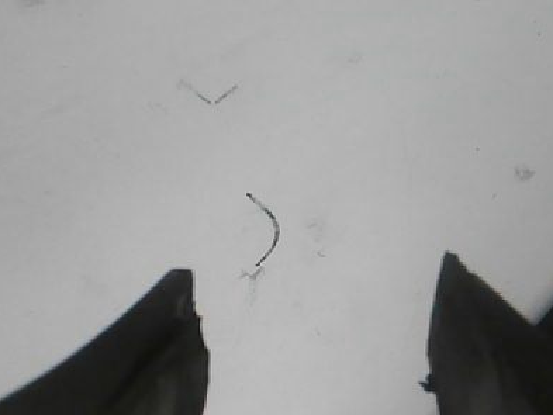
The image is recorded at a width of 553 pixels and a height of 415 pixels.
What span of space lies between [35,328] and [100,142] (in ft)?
0.348

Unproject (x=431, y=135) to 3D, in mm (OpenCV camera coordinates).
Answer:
(87, -40, 381)

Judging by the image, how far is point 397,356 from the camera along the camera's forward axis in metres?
0.334

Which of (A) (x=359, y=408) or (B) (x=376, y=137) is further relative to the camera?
(B) (x=376, y=137)

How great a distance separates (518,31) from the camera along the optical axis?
0.403 metres

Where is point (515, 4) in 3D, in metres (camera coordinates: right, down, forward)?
(0.147, -0.125, 0.411)

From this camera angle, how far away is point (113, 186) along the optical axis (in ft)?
1.268

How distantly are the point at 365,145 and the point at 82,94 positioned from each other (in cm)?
16.9

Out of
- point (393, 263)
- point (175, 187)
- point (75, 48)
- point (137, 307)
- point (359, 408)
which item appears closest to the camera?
point (137, 307)

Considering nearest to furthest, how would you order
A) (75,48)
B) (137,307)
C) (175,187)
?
(137,307) → (175,187) → (75,48)

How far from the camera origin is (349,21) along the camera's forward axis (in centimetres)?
41.7

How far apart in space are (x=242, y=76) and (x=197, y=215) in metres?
0.091

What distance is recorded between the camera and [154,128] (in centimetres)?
39.9

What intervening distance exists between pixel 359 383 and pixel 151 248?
0.127m

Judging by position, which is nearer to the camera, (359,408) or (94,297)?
(359,408)

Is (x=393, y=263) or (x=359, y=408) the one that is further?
(x=393, y=263)

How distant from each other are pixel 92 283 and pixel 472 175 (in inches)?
8.17

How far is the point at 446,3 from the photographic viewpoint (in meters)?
0.416

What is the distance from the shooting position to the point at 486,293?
10.8cm

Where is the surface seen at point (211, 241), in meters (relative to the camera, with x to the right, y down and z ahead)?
(-0.034, 0.018, 0.368)

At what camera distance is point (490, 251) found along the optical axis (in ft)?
1.151

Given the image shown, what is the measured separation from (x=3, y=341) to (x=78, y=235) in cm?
6.1

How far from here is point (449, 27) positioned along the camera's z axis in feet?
1.343
